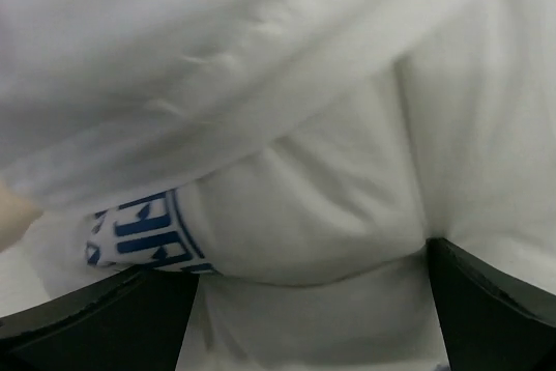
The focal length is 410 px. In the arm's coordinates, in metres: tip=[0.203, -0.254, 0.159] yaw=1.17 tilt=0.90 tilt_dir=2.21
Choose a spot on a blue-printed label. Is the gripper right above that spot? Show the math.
Blue-printed label: pixel (140, 231)
Where the gripper would land: (314, 245)
Error right in the picture ≈ -0.058 m
Error up in the picture ≈ 0.012 m
Picture right, in the arm's axes = (cos(yaw), sin(yaw)) = (cos(1.17), sin(1.17)) = (0.390, 0.921)
Picture up, in the arm's axes = (-sin(yaw), cos(yaw)) = (-0.921, 0.390)
Move = error right × picture right + error up × picture up = -0.058 × (0.390, 0.921) + 0.012 × (-0.921, 0.390) = (-0.034, -0.049) m
New position = tip + move = (0.203, -0.254) + (-0.034, -0.049) = (0.169, -0.303) m
Length of the move = √((-0.034)² + (-0.049)²) = 0.060 m
Lined up (within 0.02 m)? 0.060 ≥ 0.02, so no
